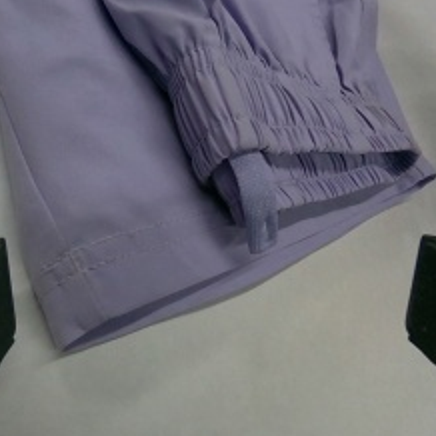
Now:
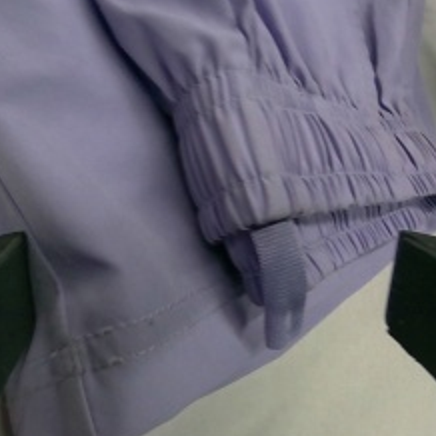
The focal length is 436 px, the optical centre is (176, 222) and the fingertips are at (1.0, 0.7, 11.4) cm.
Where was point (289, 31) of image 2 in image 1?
[253, 23]
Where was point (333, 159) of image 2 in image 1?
[295, 115]
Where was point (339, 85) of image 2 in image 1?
[301, 67]
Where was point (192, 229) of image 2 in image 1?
[188, 175]
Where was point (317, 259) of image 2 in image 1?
[288, 191]
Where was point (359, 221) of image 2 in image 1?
[327, 172]
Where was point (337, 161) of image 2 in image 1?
[298, 117]
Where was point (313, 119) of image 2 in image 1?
[277, 86]
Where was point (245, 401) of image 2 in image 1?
[239, 317]
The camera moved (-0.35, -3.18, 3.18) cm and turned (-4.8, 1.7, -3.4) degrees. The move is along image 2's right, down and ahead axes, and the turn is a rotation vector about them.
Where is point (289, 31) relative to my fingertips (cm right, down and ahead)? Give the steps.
In image 1: (253, 23)
Lens distortion: small
Corrected for the turn = (253, 23) rotated by (4.8, -1.7, 3.4) degrees = (256, -17)
Disparity in y = -17 − 31 = -48 px
Pixels from centre = -17 − 222 = -239 px
Depth = (focal length × move down − pixels from centre × move ahead) ÷ disparity = (436 × (-3.18) − (-239) × 3.18) ÷ (-48) = (-1386.48 − (-760.02)) ÷ (-48) = -626.46 ÷ (-48) = 13.1 cm
Right of the camera = (x − centre x) × depth ÷ focal length = (289 − 176) × 13.1 ÷ 436 = 3.4 cm
Down from the camera = (y − centre y) × depth ÷ focal length = (31 − 222) × 13.1 ÷ 436 = -5.7 cm
Offset = (right, down, depth) − fingertips = (3.4, -5.7, 13.1) − (1.0, 0.7, 11.4) = (2.4, -6.4, 1.7) cm
Is that point where the fingertips would close? no
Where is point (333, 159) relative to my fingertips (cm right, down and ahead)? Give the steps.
In image 1: (295, 115)
Lens distortion: small
Corrected for the turn = (295, 115) rotated by (4.8, -1.7, 3.4) degrees = (291, 83)
Disparity in y = 83 − 159 = -76 px
Pixels from centre = 83 − 222 = -139 px
Depth = (focal length × move down − pixels from centre × move ahead) ÷ disparity = (436 × (-3.18) − (-139) × 3.18) ÷ (-76) = (-1386.48 − (-442.02)) ÷ (-76) = -944.46 ÷ (-76) = 12.4 cm
Right of the camera = (x − centre x) × depth ÷ focal length = (333 − 176) × 12.4 ÷ 436 = 4.5 cm
Down from the camera = (y − centre y) × depth ÷ focal length = (159 − 222) × 12.4 ÷ 436 = -1.8 cm
Offset = (right, down, depth) − fingertips = (4.5, -1.8, 12.4) − (1.0, 0.7, 11.4) = (3.5, -2.5, 1.0) cm
Is that point where the fingertips would close? no
